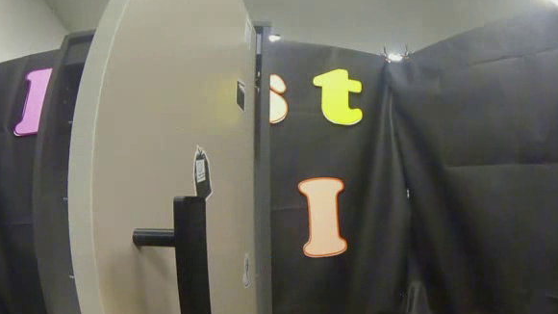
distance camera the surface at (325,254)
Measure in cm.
94.9 centimeters.
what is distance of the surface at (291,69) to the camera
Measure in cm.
111.0 centimeters.
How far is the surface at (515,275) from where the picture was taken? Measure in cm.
55.8 centimeters.
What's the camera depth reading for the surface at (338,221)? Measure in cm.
98.8 centimeters.
